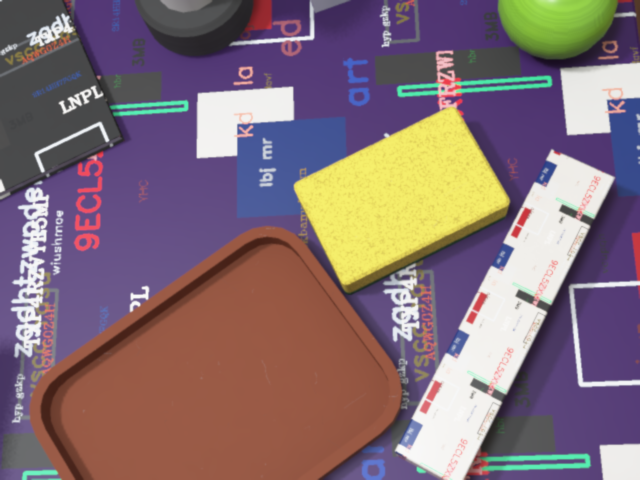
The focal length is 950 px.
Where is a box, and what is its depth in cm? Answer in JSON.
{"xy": [504, 318], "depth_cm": 54.2}
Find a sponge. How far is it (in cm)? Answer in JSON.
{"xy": [402, 200], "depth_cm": 57.4}
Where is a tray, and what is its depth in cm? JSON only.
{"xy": [223, 377], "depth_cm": 58.4}
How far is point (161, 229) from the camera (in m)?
0.618
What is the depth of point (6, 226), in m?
0.631
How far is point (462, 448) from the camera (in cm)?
52.4
